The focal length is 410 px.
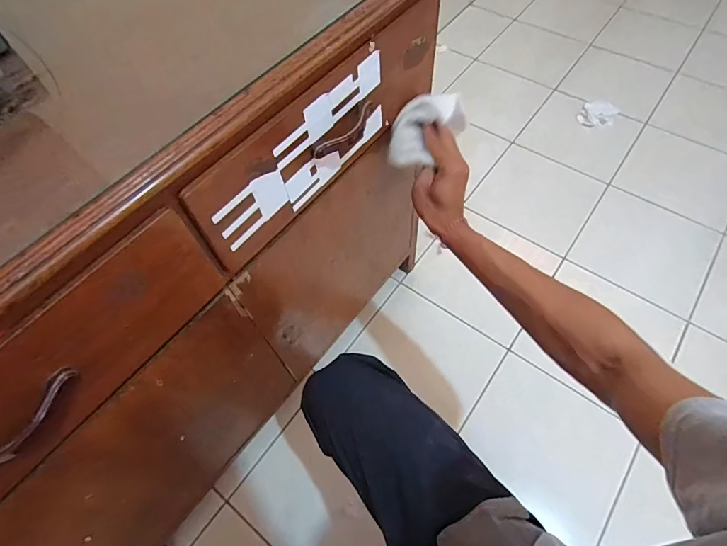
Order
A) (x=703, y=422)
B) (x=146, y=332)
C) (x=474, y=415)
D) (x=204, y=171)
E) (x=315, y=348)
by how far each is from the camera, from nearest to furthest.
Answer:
(x=703, y=422) → (x=204, y=171) → (x=146, y=332) → (x=315, y=348) → (x=474, y=415)

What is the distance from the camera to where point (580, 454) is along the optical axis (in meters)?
0.804

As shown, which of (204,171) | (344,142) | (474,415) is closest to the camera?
(204,171)

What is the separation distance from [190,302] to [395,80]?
1.151 feet

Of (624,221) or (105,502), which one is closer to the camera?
(105,502)

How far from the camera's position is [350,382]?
573mm

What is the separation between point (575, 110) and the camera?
4.239ft

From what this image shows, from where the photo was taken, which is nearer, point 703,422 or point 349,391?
point 703,422

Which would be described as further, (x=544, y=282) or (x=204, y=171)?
(x=544, y=282)

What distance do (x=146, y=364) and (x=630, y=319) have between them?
989mm

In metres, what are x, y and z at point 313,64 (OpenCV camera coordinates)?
(-0.044, -0.186, 0.365)

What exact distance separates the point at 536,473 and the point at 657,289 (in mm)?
562

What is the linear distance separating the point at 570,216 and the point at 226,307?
3.391 ft

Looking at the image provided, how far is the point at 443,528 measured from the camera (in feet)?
1.576

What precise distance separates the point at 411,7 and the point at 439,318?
688 millimetres

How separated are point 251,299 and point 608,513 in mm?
754

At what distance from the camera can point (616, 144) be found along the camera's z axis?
3.992 feet

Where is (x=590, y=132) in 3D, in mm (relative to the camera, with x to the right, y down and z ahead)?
(699, -432, 1252)

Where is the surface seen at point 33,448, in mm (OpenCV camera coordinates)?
(-279, 149, 356)

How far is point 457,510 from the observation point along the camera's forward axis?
0.495 meters

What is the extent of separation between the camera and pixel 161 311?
39.4 centimetres

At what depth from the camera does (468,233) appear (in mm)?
535

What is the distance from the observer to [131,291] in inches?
13.87
